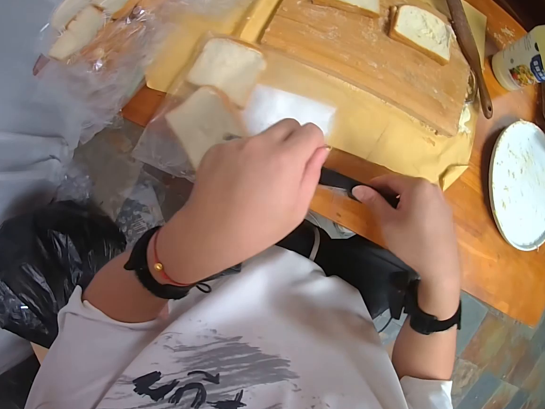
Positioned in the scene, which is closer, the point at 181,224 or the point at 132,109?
the point at 181,224

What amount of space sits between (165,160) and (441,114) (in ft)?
1.333

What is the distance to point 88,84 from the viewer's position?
356 millimetres

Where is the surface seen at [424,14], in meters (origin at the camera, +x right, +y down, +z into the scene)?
(0.247, -0.311, 0.348)

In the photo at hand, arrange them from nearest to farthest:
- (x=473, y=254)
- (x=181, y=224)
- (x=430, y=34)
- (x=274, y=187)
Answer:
(x=274, y=187)
(x=181, y=224)
(x=430, y=34)
(x=473, y=254)

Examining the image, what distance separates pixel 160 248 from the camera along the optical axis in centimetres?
23.5

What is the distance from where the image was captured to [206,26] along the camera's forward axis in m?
0.372

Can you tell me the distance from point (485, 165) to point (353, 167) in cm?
24.6

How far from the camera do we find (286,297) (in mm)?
410

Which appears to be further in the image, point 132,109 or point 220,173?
point 132,109

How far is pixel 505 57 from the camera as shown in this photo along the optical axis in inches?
13.29

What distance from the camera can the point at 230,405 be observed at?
0.191 meters

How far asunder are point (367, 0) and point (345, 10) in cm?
4.2

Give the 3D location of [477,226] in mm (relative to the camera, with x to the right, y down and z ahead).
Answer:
(338, 34, 390)

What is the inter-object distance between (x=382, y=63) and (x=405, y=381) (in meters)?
0.445

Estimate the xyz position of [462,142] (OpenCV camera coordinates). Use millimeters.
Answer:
(306, -101, 387)

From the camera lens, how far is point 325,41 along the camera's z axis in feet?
1.199

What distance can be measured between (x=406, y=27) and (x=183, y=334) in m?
0.507

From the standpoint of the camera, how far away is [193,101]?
36.1 centimetres

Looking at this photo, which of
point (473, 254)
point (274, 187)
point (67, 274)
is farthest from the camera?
point (67, 274)

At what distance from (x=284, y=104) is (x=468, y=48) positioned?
342mm

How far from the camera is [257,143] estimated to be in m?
0.214
